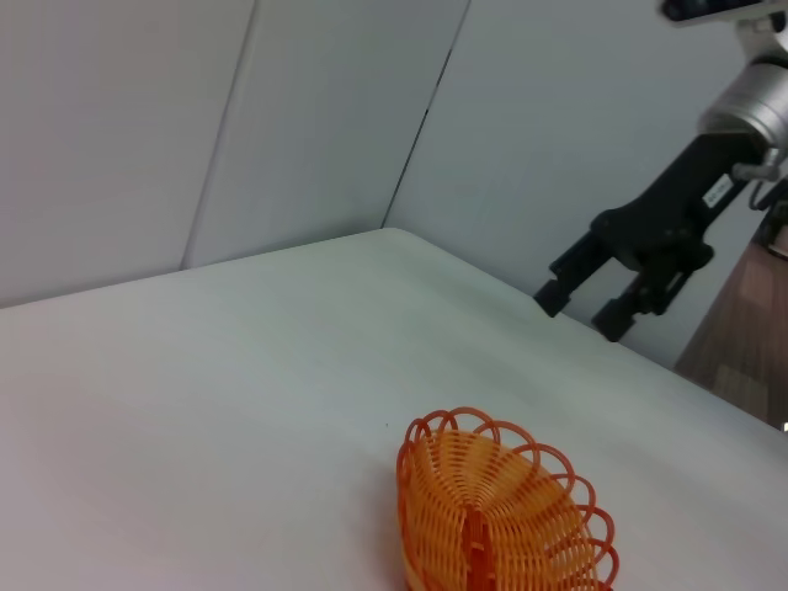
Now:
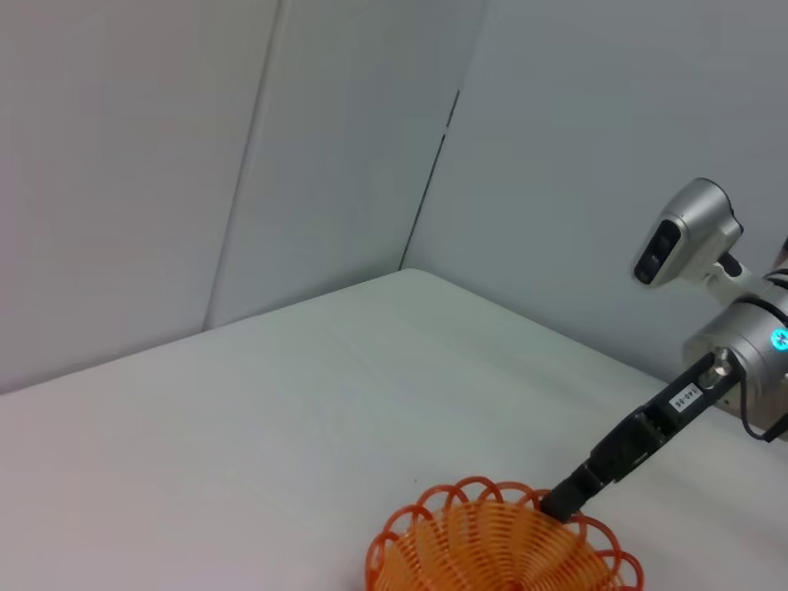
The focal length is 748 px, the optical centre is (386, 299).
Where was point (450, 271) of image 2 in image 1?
[431, 234]
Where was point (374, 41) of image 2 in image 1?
out of view
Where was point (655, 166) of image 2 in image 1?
[639, 137]
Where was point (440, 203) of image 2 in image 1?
[424, 165]
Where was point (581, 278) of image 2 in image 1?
[560, 246]
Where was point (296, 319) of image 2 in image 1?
[275, 266]
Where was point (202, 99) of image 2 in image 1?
[191, 29]
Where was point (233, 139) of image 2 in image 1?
[220, 75]
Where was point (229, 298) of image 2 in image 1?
[209, 240]
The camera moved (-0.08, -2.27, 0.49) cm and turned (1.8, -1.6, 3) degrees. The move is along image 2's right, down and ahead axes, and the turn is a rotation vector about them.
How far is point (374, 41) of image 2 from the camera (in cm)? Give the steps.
Same point in image 1: out of view, so can't triangulate
Estimated depth: about 69.1 cm
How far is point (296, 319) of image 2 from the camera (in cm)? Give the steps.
Same point in image 1: (275, 266)
Lens distortion: small
Corrected for the turn = (275, 266) rotated by (-1.8, 1.6, -3) degrees = (295, 295)
Shift in y = 295 - 319 = -24 px
Pixels from centre = 295 - 299 = -4 px
Depth = (focal length * move down - pixels from centre * move ahead) / shift = (748 * (-2.27) - (-4) * 0.49) / (-24) = (-1697.96 - (-1.96)) / (-24) = -1696 / (-24) = 70.7 cm
